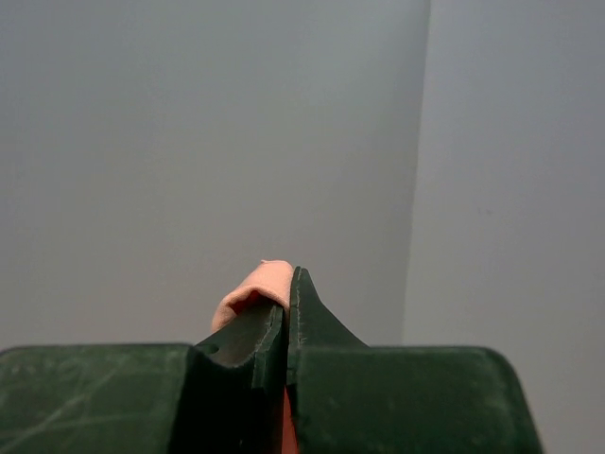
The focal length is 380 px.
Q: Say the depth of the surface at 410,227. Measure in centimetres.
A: 45.5 cm
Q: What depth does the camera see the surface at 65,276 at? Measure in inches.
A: 15.2 in
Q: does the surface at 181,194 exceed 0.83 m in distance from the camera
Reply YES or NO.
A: NO
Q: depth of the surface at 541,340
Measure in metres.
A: 0.378 m
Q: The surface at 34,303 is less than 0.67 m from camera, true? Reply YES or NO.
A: YES
